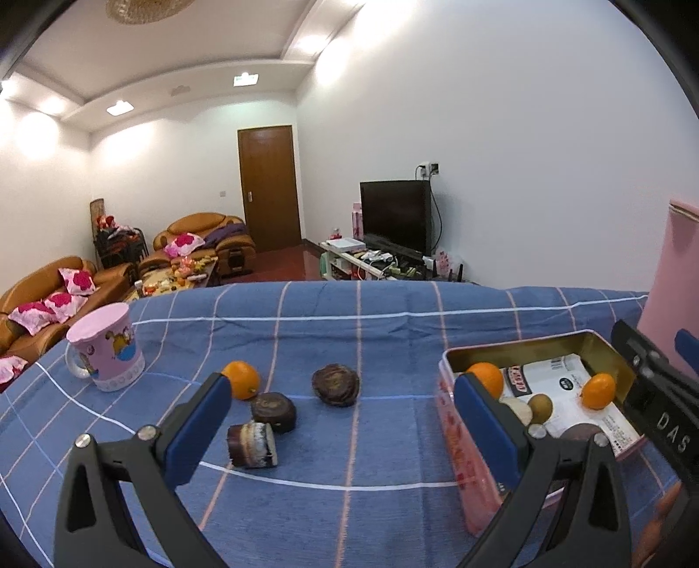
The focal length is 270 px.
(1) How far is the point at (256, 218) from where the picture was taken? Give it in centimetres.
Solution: 398.6 centimetres
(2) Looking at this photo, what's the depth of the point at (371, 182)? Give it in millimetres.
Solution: 1826 millimetres
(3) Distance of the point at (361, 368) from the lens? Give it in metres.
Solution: 0.257 metres
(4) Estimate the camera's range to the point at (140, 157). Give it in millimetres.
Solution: 2833 millimetres
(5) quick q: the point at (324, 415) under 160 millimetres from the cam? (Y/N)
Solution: N
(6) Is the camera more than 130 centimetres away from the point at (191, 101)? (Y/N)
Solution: Y
